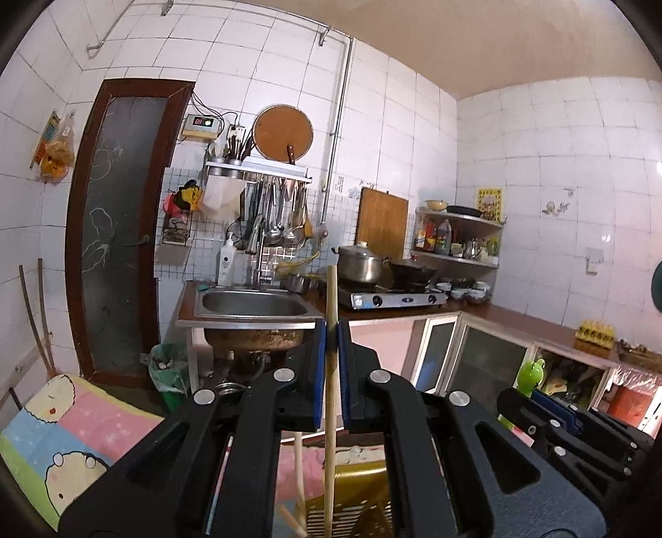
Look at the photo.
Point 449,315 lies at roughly 4.6 feet from the camera.
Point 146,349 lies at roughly 3.8 feet from the camera.
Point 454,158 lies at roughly 6.9 feet from the camera.
